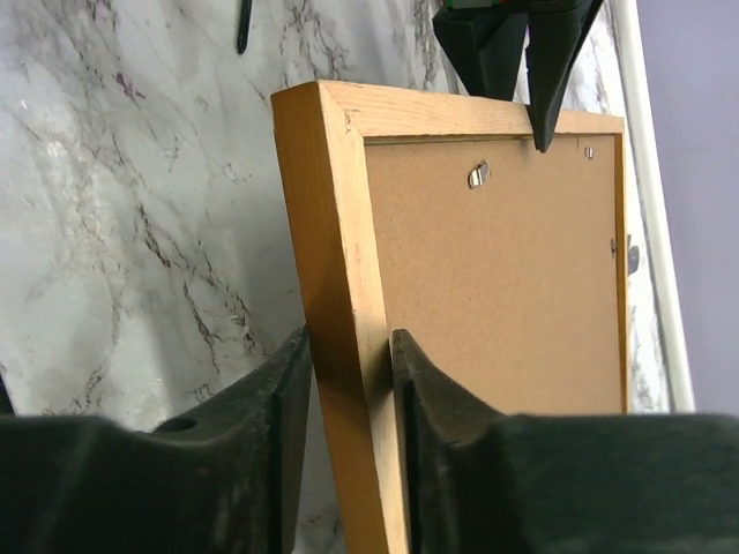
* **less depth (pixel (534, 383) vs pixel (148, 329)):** Pixel (148, 329).
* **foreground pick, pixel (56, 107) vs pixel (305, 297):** Pixel (305, 297).
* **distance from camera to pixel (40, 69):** 0.184 m.
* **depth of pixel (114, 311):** 0.197 m.
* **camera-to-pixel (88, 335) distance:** 0.190 m.
